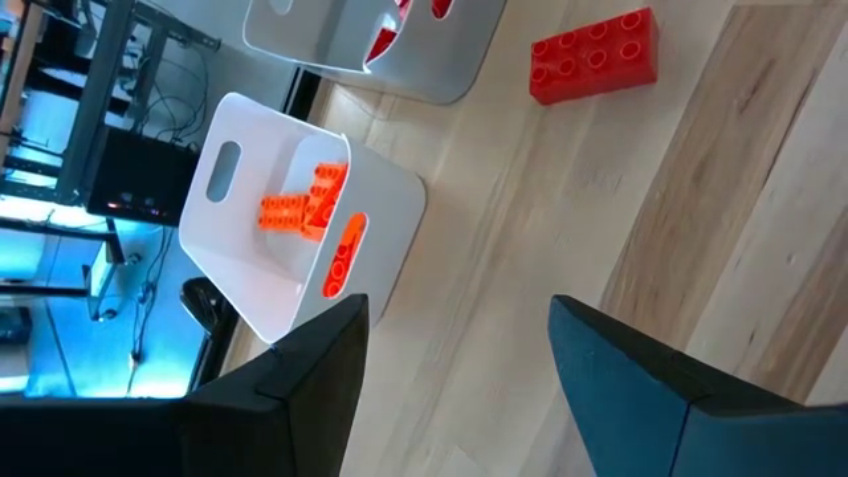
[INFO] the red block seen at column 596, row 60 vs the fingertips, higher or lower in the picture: Higher.
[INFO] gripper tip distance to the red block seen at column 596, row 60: 0.177 m.
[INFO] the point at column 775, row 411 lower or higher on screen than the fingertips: Lower.
